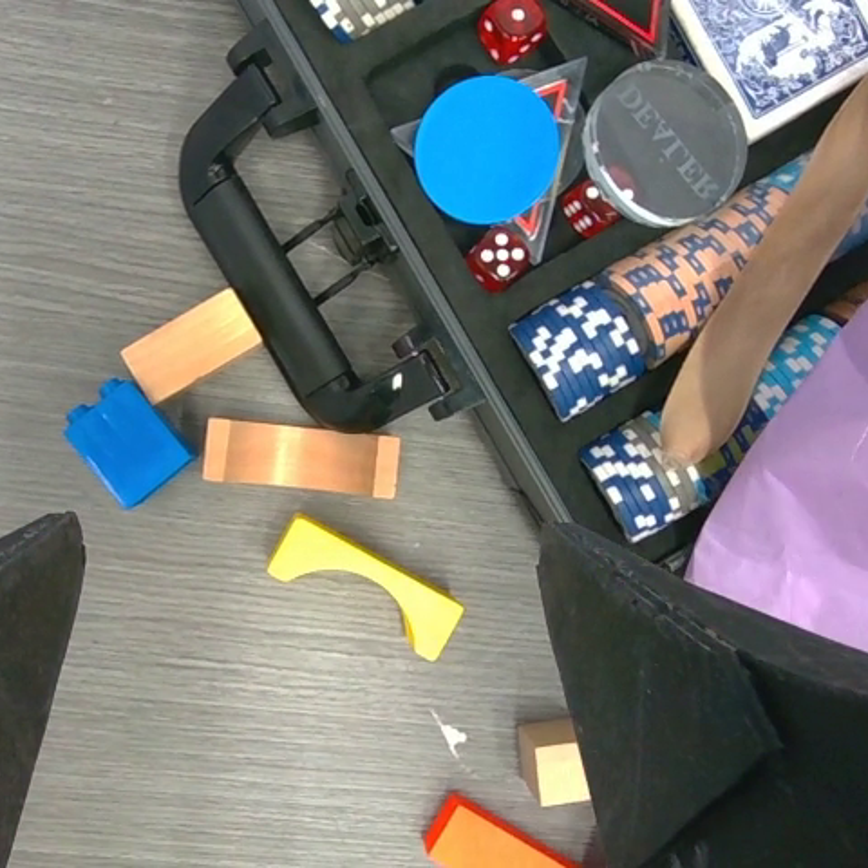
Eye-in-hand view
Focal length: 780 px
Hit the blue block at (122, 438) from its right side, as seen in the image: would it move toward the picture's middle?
no
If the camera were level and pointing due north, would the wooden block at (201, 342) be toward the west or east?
west
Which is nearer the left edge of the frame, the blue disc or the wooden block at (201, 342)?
the wooden block
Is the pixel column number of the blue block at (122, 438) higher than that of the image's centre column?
no
